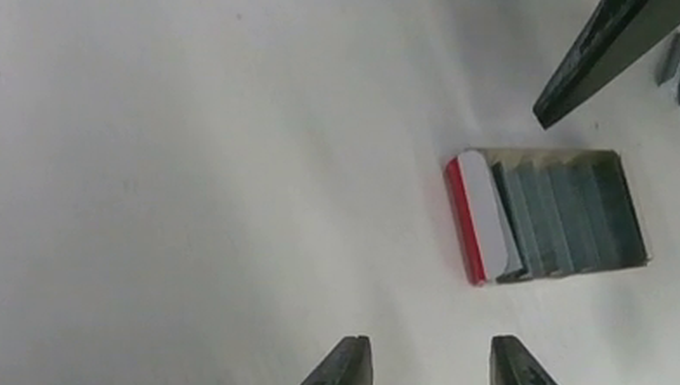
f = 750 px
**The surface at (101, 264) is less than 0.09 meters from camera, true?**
no

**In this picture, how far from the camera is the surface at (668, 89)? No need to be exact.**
0.29 meters

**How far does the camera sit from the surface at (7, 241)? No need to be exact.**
0.17 meters

